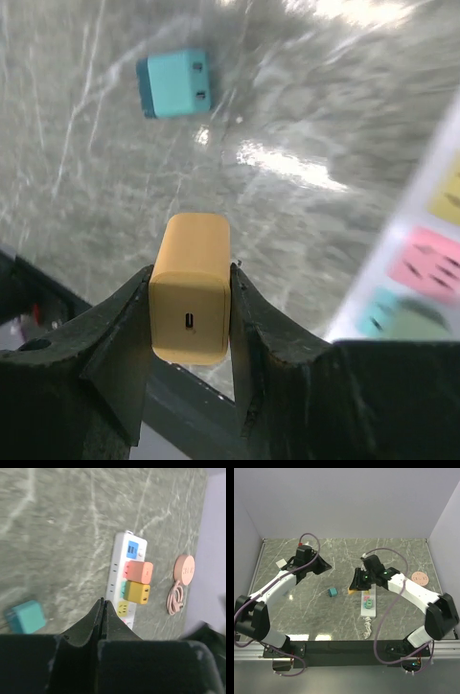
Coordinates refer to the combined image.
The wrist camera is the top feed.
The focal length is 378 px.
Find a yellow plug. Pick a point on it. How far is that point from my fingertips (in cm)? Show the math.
Where the fingertips would meet: pixel (191, 275), depth ≈ 14.9 cm
Yellow plug: pixel (190, 251), depth ≈ 13.1 cm
Ahead = object depth − fingertip depth = 13.1 − 14.9 = -1.8 cm
Right of the fingertips ≈ 0.0 cm
Down from the fingertips ≈ -1.0 cm
Straight-line distance = √(ahead² + right² + down²) = √((-1.8)² + 0.0² + (-1.0)²) = 2.1 cm
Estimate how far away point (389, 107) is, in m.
0.207
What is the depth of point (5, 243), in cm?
51.4
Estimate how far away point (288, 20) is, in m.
0.221
